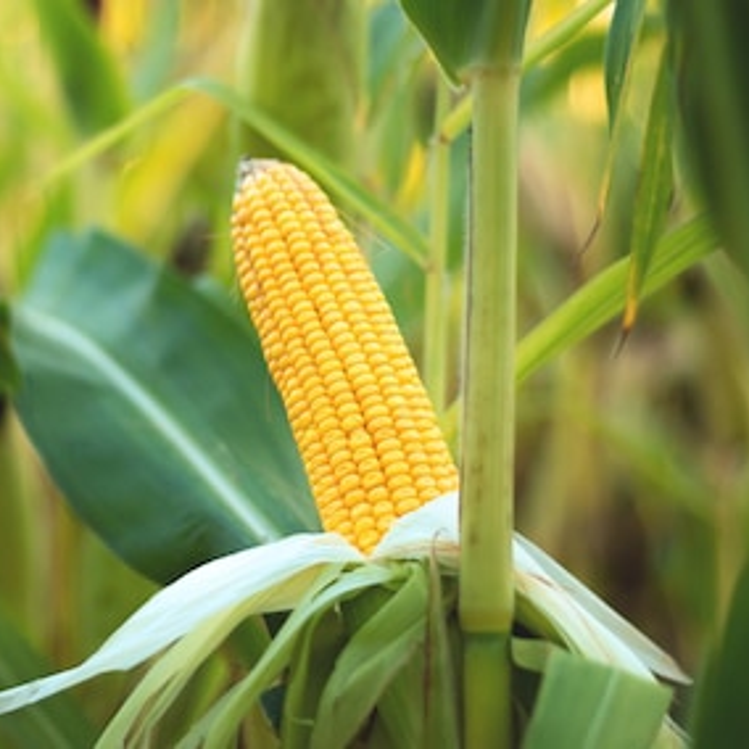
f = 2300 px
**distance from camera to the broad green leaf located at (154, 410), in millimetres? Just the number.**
1008

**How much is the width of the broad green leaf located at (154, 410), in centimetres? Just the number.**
10.6

